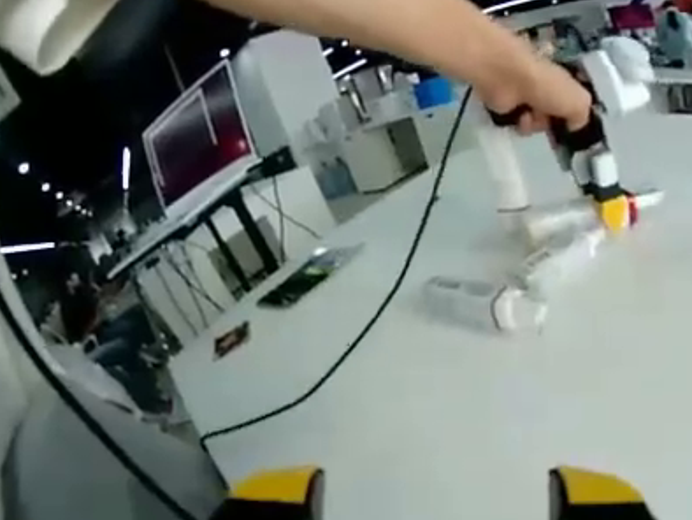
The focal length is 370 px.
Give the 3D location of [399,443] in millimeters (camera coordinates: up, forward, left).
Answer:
(-121, 221, -32)

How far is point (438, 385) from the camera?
0.828ft

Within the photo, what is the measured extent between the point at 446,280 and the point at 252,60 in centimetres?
483.1

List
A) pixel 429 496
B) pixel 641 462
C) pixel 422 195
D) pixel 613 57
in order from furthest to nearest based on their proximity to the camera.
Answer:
pixel 422 195 > pixel 613 57 > pixel 429 496 > pixel 641 462

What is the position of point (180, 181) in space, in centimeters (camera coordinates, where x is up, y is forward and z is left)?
(19.7, 82.9, 41.4)

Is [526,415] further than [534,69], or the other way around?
[534,69]

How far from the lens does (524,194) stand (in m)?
0.38

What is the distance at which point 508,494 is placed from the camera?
15.3 cm

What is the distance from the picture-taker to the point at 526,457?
0.17m

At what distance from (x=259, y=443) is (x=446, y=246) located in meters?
0.32

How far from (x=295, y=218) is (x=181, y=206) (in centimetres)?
148.7

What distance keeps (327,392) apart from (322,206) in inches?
81.94

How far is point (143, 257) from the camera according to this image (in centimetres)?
63.8

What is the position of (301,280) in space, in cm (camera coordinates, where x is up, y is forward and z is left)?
(-3.0, 56.4, 6.9)

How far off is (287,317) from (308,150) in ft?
14.37

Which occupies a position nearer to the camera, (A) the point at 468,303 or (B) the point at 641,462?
(B) the point at 641,462

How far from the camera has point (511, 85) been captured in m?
0.25

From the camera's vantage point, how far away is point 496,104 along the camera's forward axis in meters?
0.27

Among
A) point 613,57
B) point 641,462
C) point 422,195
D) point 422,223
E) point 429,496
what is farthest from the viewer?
point 422,195

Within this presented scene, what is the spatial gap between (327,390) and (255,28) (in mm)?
5160

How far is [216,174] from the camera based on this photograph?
76.6 cm

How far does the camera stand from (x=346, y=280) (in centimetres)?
48.8

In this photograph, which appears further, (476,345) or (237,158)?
(237,158)
